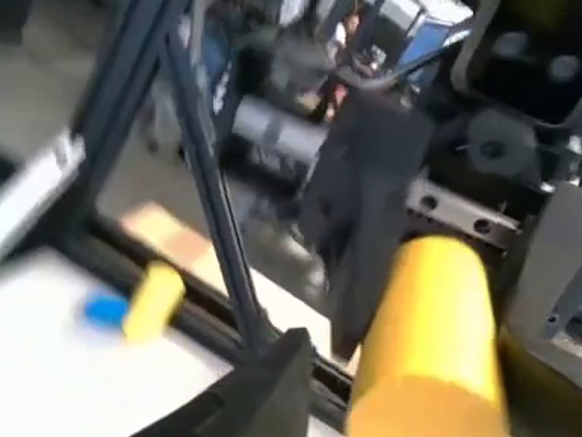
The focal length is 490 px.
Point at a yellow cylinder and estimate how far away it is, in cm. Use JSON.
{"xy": [428, 425], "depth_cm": 8.6}
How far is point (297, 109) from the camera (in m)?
0.175
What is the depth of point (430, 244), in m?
0.126
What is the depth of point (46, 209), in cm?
41.2
